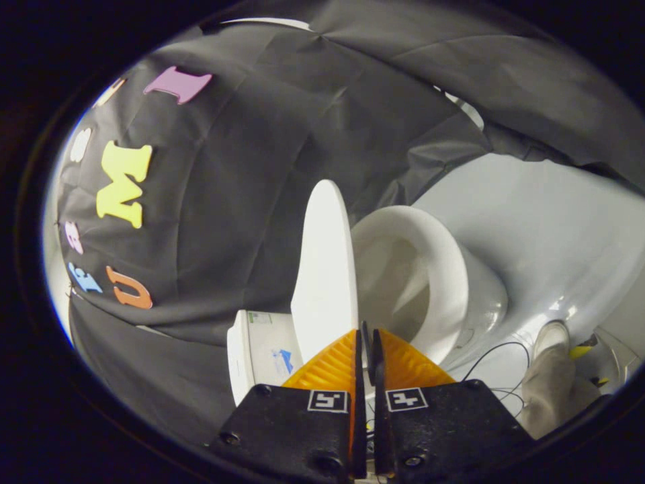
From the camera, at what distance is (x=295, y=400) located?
0.198 ft

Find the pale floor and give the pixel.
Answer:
[555,228]

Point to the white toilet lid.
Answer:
[326, 269]

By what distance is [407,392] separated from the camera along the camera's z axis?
0.059m

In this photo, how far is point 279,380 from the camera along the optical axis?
40.5 cm

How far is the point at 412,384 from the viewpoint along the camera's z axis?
0.223 ft

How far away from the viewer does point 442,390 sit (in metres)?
0.054

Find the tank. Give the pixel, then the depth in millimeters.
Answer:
(260, 353), 463 millimeters
